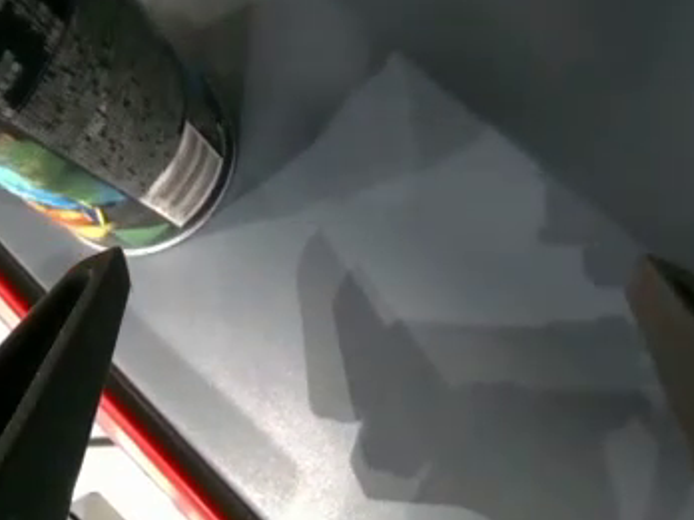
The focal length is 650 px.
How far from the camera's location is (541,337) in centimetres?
21.5

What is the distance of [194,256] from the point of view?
23.3 cm

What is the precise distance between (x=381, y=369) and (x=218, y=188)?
0.081 metres

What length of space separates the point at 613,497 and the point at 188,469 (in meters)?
0.139

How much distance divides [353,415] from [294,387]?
0.022m

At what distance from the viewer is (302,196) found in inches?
9.20

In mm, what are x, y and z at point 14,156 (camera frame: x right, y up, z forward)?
(-65, 20, 128)

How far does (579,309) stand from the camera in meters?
0.216

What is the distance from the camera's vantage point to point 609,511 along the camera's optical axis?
0.203m

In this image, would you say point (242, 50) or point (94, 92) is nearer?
point (94, 92)

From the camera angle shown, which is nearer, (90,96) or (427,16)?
(90,96)

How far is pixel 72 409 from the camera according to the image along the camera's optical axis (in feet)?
0.318

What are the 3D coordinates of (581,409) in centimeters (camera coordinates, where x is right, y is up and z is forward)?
(7.5, -4.9, 20.9)

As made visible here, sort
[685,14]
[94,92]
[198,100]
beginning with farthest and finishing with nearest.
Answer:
[685,14] > [198,100] > [94,92]

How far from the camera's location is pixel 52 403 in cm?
8.9

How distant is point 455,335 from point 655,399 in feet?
0.217

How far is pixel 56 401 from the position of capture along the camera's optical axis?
90 millimetres

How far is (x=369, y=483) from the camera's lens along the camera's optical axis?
210 millimetres

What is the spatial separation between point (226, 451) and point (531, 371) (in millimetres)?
105

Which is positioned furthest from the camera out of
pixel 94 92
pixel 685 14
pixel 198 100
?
pixel 685 14

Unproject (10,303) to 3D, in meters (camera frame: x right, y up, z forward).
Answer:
(-0.121, -0.016, 0.231)

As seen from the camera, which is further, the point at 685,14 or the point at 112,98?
the point at 685,14

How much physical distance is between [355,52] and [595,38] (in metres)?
0.085
